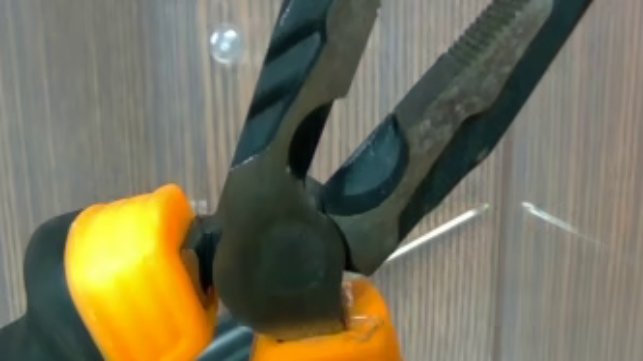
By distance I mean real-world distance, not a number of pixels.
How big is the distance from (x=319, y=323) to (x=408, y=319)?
13.1 cm

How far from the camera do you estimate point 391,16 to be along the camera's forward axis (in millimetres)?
183

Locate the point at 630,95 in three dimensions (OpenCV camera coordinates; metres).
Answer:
(0.090, -0.024, 0.189)

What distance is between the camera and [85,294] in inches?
2.45

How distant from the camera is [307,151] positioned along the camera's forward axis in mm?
72

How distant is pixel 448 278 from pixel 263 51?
0.088 metres

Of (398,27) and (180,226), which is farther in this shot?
(398,27)

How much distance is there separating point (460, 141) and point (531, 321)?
5.69 inches

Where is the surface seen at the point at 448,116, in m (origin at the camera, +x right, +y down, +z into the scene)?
(0.014, -0.007, 0.070)

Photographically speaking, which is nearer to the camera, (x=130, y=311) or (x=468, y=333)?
(x=130, y=311)

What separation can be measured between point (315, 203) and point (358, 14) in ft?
0.068

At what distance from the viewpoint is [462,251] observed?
0.192 metres

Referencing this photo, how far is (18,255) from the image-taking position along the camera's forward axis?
192 mm

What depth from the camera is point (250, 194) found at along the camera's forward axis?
68 mm

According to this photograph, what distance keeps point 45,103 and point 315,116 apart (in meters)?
0.142

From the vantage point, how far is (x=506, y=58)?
0.068m

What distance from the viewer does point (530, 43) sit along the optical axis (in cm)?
6.8

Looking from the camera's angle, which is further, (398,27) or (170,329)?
(398,27)

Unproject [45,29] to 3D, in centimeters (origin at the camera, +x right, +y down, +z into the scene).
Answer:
(-8.0, -4.4, 18.3)

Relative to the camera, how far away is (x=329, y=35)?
6.7cm

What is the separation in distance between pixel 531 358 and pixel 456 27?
105mm
